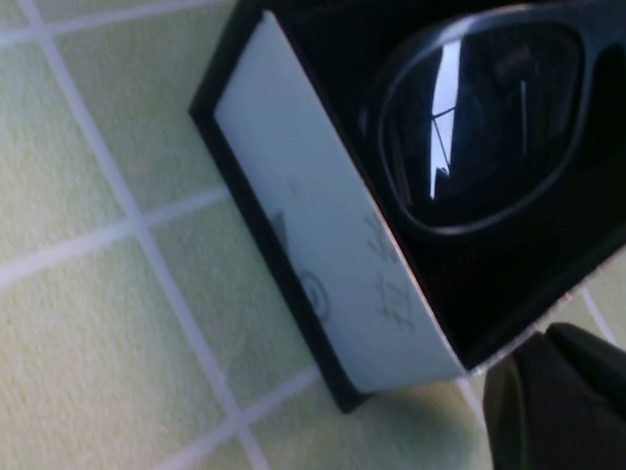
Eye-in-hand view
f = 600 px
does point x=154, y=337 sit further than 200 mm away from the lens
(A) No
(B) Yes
A
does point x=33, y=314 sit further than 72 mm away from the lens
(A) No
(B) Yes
B
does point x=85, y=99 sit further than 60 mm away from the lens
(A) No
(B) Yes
B
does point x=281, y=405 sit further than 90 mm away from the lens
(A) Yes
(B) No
A
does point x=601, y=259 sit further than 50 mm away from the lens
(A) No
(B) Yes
B
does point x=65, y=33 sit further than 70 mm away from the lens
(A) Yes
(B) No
A
